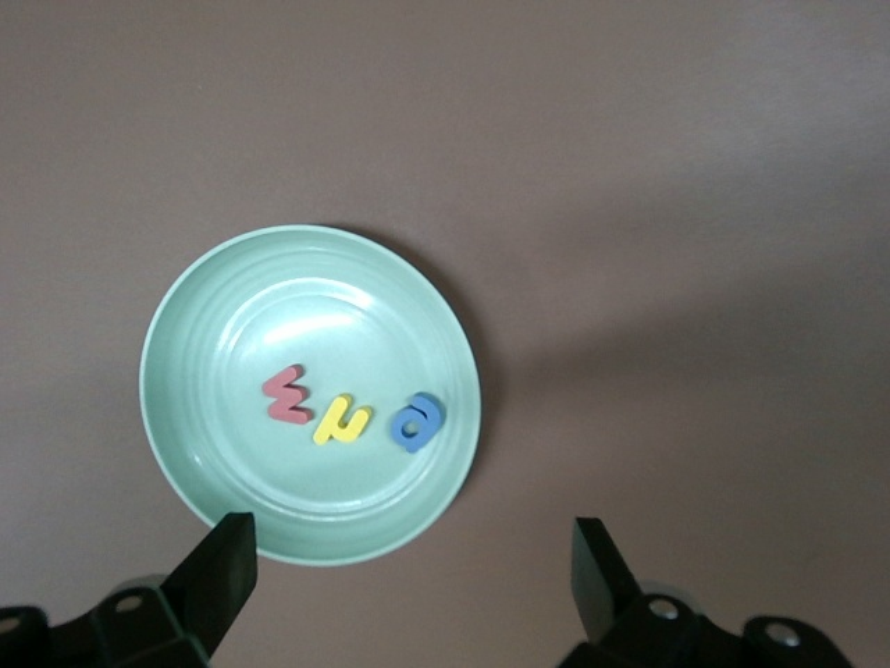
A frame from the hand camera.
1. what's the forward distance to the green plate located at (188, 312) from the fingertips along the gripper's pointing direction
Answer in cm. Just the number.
16
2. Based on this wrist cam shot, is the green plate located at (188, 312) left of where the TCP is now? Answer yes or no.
yes
